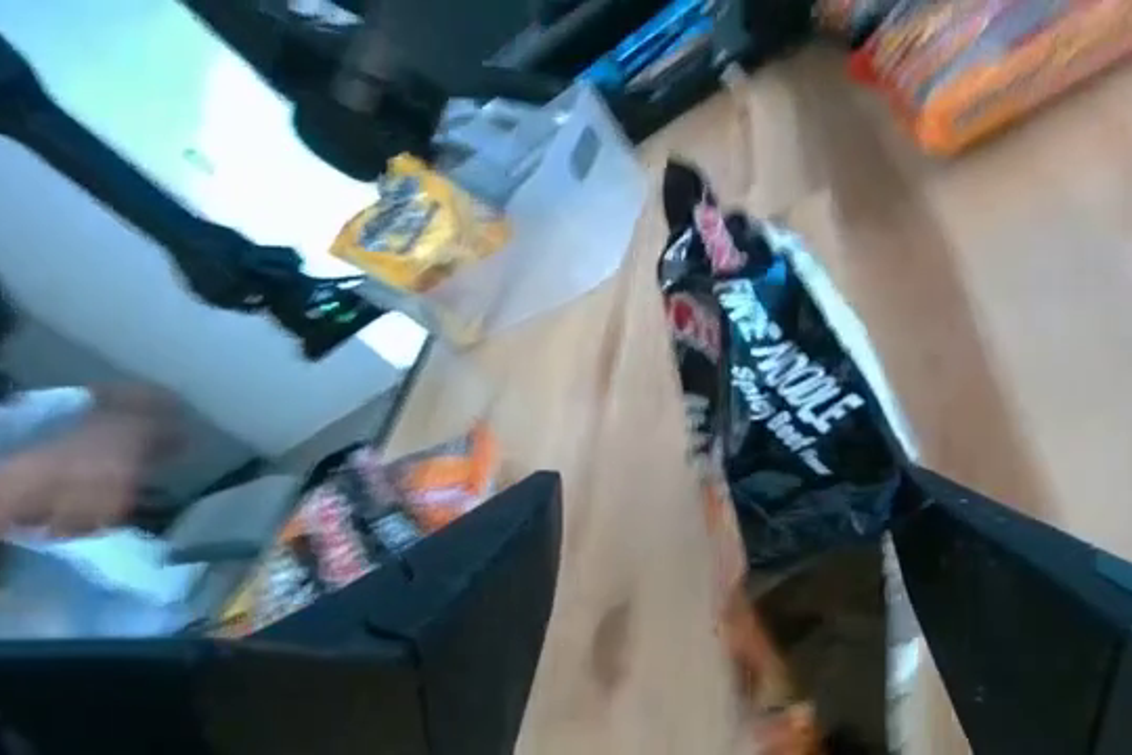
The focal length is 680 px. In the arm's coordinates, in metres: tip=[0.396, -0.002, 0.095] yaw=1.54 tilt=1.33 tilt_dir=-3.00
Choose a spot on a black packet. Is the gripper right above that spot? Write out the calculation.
Black packet: pixel (824, 475)
Where the gripper would land: (956, 742)
Gap right in the picture ~ 0.015 m, after correcting for the viewing angle (in raw pixels, the point is left of the landing spot)
Gap up in the picture ~ -0.005 m, after correcting for the viewing angle (in raw pixels, the point is above the landing spot)
Picture right, in the arm's axes = (cos(yaw), sin(yaw)) = (cos(1.54), sin(1.54)) = (0.031, 1.000)
Picture up, in the arm's axes = (-sin(yaw), cos(yaw)) = (-1.000, 0.031)
Move = gap right * picture right + gap up * picture up = 0.015 * (0.031, 1.000) + (-0.005) * (-1.000, 0.031) = (0.005, 0.015) m
Target = tip + move = (0.396, -0.002) + (0.005, 0.015) = (0.401, 0.013) m
Distance to move = sqrt(0.005**2 + 0.015**2) = 0.016 m
Lined up (within 0.02 m)? 0.016 < 0.02, so yes
